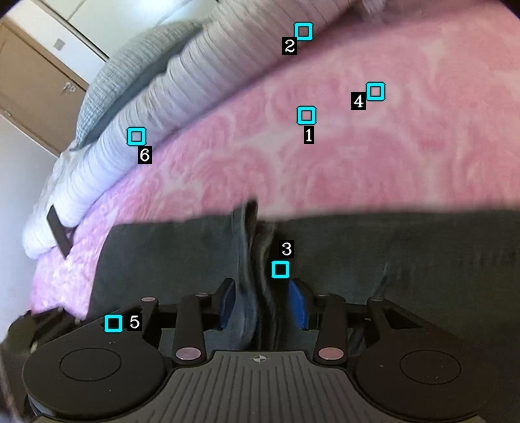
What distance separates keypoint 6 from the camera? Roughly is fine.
Roughly 39 cm

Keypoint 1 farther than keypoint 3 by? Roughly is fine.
Roughly 9 cm

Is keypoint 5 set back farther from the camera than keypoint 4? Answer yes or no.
No

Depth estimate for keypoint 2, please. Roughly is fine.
Roughly 28 cm

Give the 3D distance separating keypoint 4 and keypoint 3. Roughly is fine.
Roughly 21 cm

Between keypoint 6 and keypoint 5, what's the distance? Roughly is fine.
Roughly 41 cm

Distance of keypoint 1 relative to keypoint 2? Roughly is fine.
Roughly 18 cm

